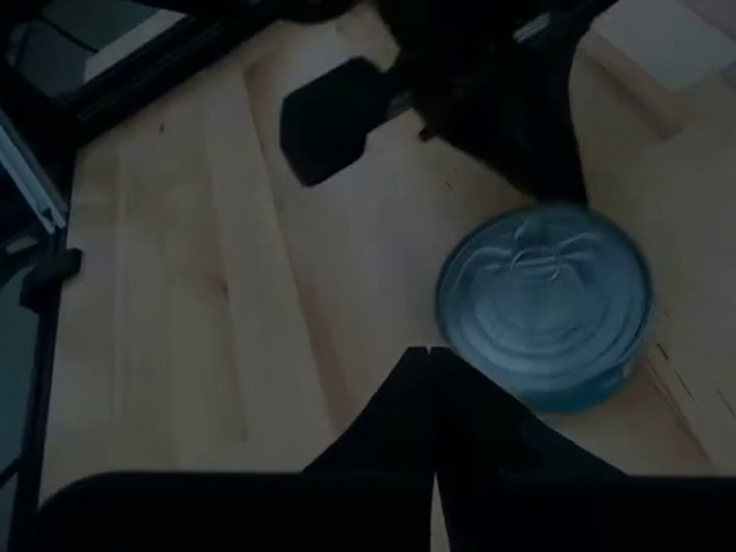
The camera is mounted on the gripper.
what is distance of the spot at [721, 42] to the camera
[a] 6 cm [b] 26 cm [c] 13 cm
-> [b]
At what distance from the camera does the spot at [574, 295] appear?
[a] 35 cm [b] 20 cm
-> [b]
camera to the spot at [572, 417] longer than camera to the spot at [103, 51]?
[a] Yes [b] No
-> [b]
